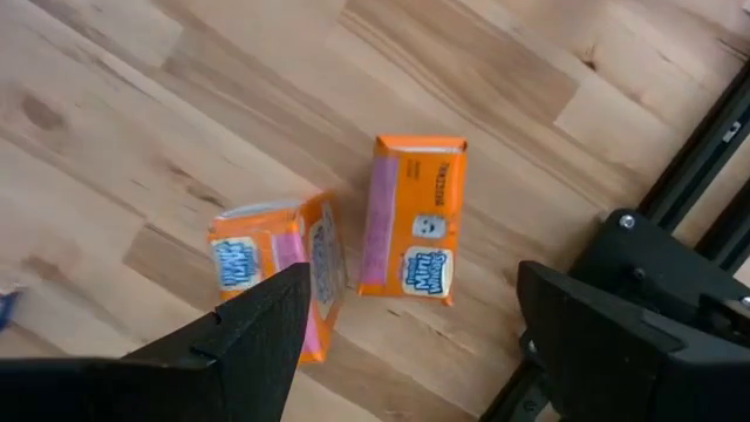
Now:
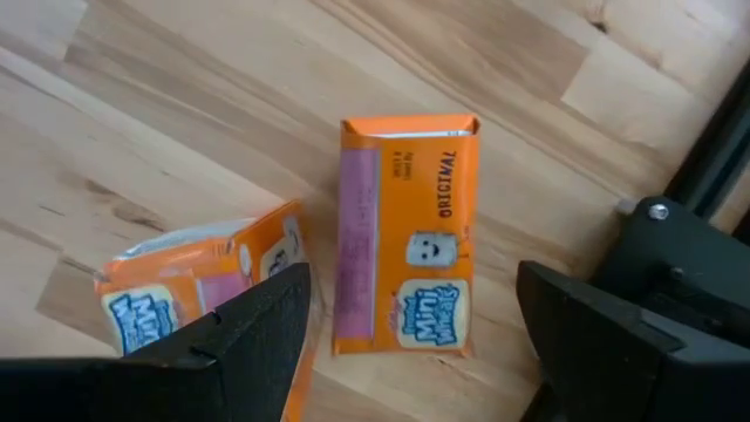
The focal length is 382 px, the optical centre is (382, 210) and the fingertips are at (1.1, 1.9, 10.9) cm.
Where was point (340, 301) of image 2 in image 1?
[366, 258]
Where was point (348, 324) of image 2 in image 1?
[369, 274]
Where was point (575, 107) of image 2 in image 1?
[566, 130]
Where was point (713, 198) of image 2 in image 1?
[676, 214]
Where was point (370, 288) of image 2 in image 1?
[386, 250]
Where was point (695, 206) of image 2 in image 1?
[659, 220]
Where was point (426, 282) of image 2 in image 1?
[424, 248]
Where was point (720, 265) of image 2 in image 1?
[677, 270]
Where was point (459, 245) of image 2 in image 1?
[448, 225]
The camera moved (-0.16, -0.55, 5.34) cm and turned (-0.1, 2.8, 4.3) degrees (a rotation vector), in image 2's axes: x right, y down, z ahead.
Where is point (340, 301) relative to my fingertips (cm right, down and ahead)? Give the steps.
Same point in image 1: (366, 258)
Lens distortion: small
With the camera's turn undone = (366, 258) rotated by (0.1, -2.8, -4.3) degrees = (351, 259)
Parallax in y = 259 - 301 = -42 px
Pixels from centre = 259 - 210 = 49 px
Depth = (focal length * move down - pixels from centre * move ahead) / parallax = (382 * (-0.55) - 49 * 5.34) / (-42) = (-210.1 - 261.66) / (-42) = -471.76 / (-42) = 11.2 cm
Right of the camera = (x - centre x) * depth / focal length = (340 - 382) * 11.2 / 382 = -1.2 cm
Down from the camera = (y - centre y) * depth / focal length = (301 - 210) * 11.2 / 382 = 2.7 cm
Offset = (right, down, depth) - fingertips = (-1.2, 2.7, 11.2) - (1.1, 1.9, 10.9) = (-2.3, 0.8, 0.3) cm
Would the fingertips close on that exact spot? maybe
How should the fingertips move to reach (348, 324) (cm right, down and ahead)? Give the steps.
Same point in image 1: (369, 274)
Lens distortion: small
With the camera's turn undone = (369, 274) rotated by (0.1, -2.8, -4.3) degrees = (355, 275)
Parallax in y = 275 - 324 = -49 px
Pixels from centre = 275 - 210 = 65 px
Depth = (focal length * move down - pixels from centre * move ahead) / parallax = (382 * (-0.55) - 65 * 5.34) / (-49) = (-210.1 - 347.1) / (-49) = -557.2 / (-49) = 11.4 cm
Right of the camera = (x - centre x) * depth / focal length = (348 - 382) * 11.4 / 382 = -1.0 cm
Down from the camera = (y - centre y) * depth / focal length = (324 - 210) * 11.4 / 382 = 3.4 cm
Offset = (right, down, depth) - fingertips = (-1.0, 3.4, 11.4) - (1.1, 1.9, 10.9) = (-2.1, 1.5, 0.5) cm
Would the fingertips close on that exact spot? maybe
